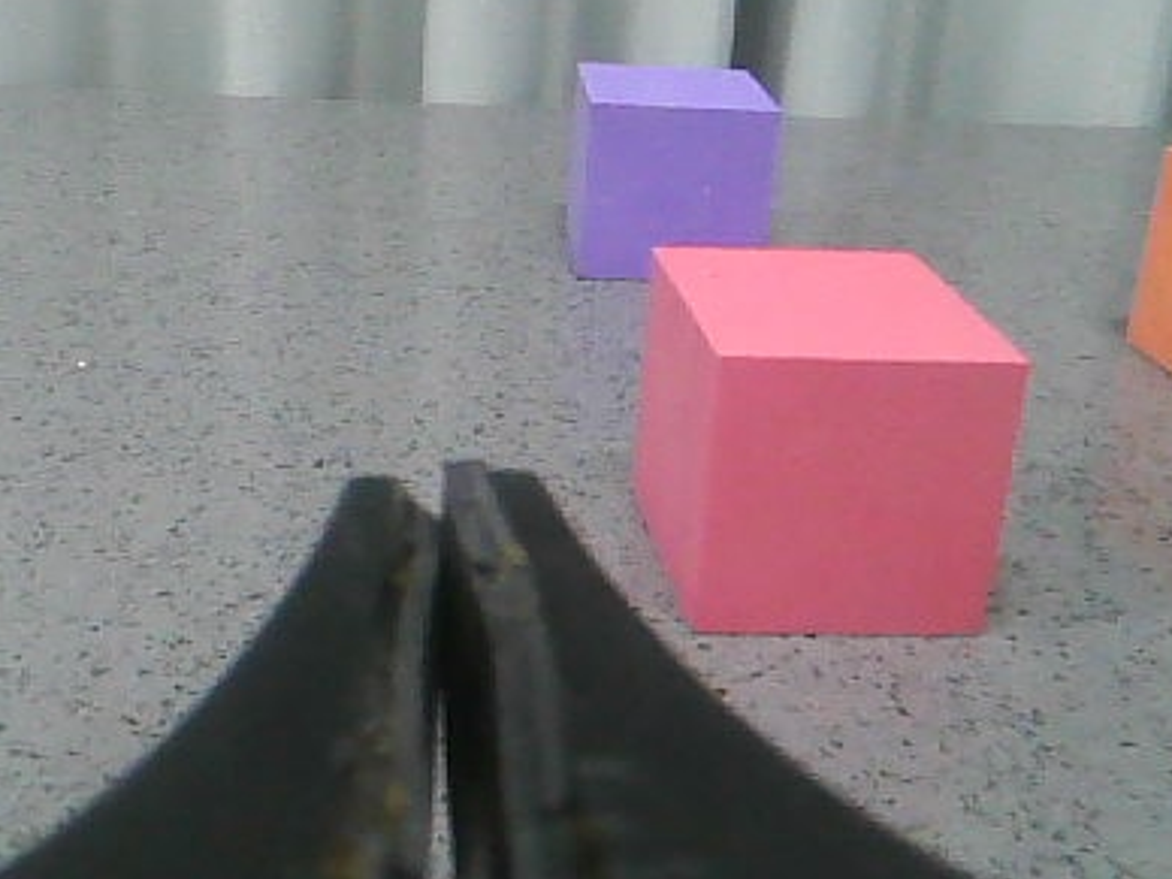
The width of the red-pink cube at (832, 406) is 8 cm.
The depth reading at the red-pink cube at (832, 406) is 28 cm.
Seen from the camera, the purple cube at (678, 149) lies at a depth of 47 cm.
